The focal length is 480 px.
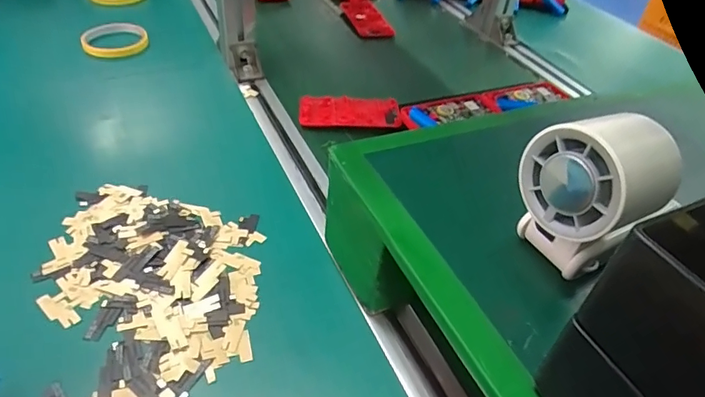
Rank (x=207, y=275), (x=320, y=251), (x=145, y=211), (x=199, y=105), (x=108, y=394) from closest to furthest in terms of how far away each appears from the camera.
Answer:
(x=108, y=394)
(x=207, y=275)
(x=145, y=211)
(x=320, y=251)
(x=199, y=105)

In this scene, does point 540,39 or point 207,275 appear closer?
point 207,275

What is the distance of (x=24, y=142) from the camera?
76.9cm

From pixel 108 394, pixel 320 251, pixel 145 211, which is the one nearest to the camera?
pixel 108 394

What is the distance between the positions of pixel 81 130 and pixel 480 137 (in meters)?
0.665

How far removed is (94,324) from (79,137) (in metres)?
0.530

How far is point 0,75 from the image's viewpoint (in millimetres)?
696

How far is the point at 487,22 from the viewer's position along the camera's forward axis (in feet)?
2.548

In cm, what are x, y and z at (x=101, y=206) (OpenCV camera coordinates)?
(-23.0, 0.7, 44.3)

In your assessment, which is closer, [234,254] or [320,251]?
[234,254]

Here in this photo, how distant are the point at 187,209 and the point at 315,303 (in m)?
0.236

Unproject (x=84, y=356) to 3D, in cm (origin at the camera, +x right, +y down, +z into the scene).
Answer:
(-19.1, 11.3, 34.4)

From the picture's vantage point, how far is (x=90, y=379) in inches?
12.96

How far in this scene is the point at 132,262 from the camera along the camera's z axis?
39.7 centimetres

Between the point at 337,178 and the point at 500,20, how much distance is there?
0.543 meters

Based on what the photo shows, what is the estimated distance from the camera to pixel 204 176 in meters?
0.854

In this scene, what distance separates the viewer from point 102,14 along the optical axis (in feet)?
2.447

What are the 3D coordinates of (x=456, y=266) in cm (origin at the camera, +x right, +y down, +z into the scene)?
(9.7, 6.3, 44.3)

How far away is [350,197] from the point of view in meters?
0.360

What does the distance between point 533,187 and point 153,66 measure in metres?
0.588

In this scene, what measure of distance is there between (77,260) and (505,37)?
0.679 meters

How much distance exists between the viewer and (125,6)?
2.474ft
